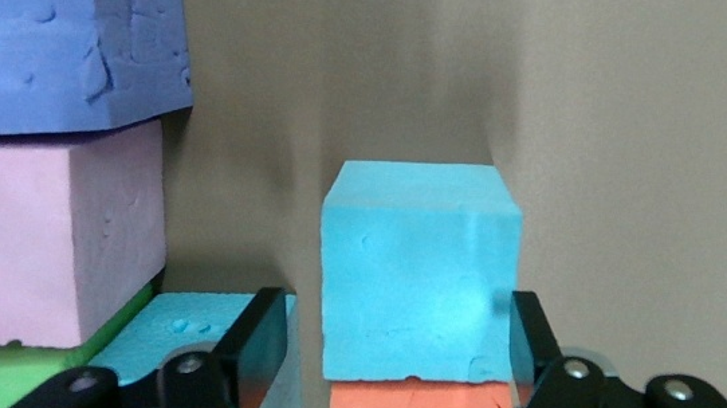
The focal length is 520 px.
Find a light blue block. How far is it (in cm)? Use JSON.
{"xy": [421, 239], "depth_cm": 15.0}
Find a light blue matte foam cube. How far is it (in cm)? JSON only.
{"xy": [192, 321], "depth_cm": 19.8}
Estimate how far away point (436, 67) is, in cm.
20.7
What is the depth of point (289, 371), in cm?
21.0
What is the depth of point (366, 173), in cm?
19.1
